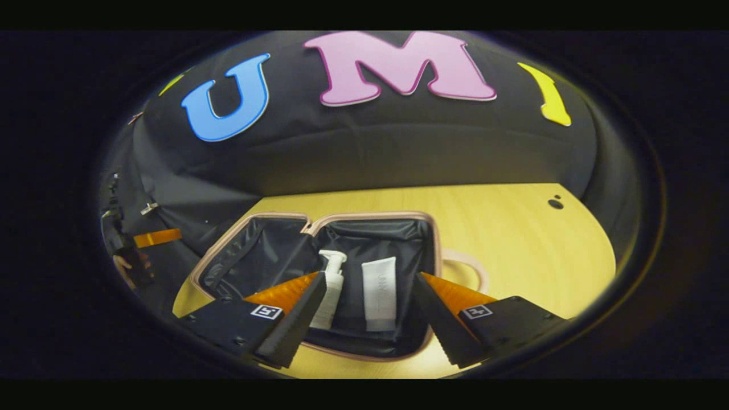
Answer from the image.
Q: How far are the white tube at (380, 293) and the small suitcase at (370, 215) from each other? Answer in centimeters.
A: approximately 15.7 centimeters
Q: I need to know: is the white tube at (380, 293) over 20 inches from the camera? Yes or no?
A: no
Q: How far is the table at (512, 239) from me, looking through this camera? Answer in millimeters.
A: approximately 270 millimeters
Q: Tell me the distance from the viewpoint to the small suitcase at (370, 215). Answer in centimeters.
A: approximately 33.1 centimeters
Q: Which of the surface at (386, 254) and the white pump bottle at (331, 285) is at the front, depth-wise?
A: the white pump bottle at (331, 285)
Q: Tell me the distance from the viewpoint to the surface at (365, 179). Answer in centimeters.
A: approximately 46.8 centimeters
